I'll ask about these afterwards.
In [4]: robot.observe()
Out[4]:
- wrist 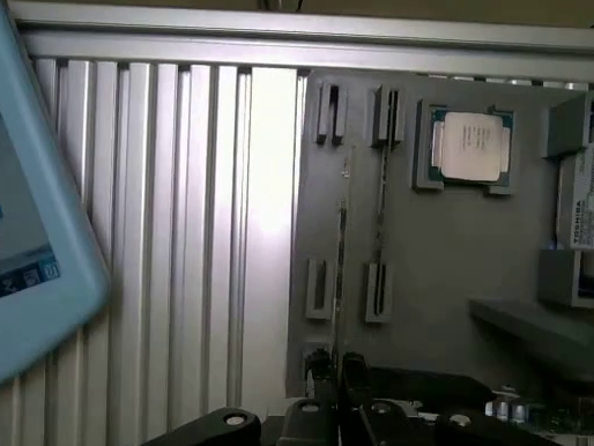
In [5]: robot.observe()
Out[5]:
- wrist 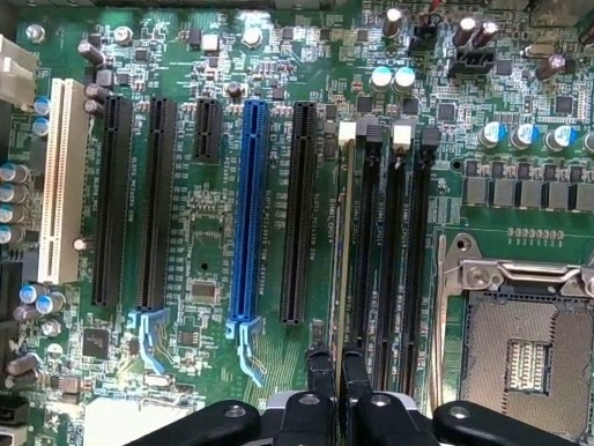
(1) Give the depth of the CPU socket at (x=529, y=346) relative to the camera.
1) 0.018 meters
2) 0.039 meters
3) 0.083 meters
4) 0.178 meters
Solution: 4) 0.178 meters
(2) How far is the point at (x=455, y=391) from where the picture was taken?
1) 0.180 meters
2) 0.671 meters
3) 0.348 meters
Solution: 1) 0.180 meters
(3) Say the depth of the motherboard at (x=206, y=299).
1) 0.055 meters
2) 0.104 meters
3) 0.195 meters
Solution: 3) 0.195 meters
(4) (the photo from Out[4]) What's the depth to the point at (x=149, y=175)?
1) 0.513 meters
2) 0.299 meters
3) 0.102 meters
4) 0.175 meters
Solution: 2) 0.299 meters
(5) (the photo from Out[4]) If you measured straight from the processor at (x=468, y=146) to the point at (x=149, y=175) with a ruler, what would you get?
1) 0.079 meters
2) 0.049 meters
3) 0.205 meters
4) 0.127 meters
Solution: 3) 0.205 meters
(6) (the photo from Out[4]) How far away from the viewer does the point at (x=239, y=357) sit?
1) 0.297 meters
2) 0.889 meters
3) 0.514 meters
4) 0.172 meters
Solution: 1) 0.297 meters
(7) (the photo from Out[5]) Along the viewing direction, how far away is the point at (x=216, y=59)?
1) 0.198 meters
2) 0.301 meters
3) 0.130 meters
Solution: 1) 0.198 meters
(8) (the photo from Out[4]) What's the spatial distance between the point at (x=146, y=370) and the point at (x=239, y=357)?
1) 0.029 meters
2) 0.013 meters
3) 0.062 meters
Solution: 3) 0.062 meters
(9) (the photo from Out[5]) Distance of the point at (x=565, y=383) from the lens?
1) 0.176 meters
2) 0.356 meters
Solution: 1) 0.176 meters
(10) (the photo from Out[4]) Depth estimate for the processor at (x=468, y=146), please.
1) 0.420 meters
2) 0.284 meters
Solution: 2) 0.284 meters
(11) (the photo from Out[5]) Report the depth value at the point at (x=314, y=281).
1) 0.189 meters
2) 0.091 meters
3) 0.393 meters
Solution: 1) 0.189 meters
